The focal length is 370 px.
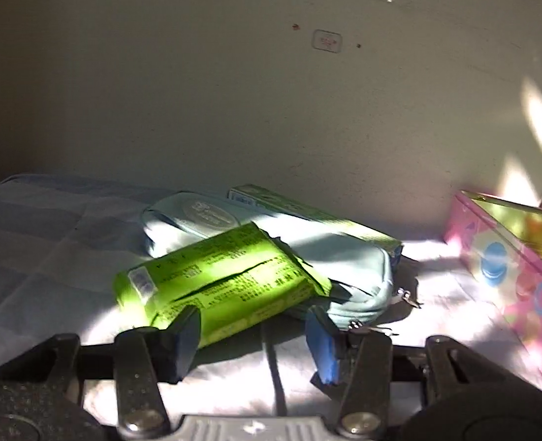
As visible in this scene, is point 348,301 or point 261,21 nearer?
point 348,301

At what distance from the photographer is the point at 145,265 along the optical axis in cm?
24.2

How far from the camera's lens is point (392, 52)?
395 millimetres

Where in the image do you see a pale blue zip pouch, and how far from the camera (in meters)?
[340, 266], 0.279 meters

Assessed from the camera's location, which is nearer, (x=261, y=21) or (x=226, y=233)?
(x=226, y=233)

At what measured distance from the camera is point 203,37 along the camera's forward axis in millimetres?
390

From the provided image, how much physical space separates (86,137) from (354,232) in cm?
35.7

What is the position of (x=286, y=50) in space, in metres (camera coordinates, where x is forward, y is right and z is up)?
(0.397, 0.019, 0.199)

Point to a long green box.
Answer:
(310, 212)

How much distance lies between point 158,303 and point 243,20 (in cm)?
33.1

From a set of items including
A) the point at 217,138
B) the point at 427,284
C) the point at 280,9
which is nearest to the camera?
the point at 427,284

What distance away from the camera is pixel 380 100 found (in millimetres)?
420

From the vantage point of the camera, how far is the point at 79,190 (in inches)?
16.22

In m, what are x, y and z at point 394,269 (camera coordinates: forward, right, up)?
(0.343, 0.121, -0.047)

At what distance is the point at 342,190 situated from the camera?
0.469 meters

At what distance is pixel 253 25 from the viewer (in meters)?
0.384

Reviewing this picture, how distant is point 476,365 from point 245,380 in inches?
5.98

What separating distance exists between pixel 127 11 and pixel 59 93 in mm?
143

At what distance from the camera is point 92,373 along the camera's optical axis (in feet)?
0.276

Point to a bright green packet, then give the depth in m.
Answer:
[222, 281], 0.229 m

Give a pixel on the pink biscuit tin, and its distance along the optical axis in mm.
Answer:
(522, 291), 272 mm
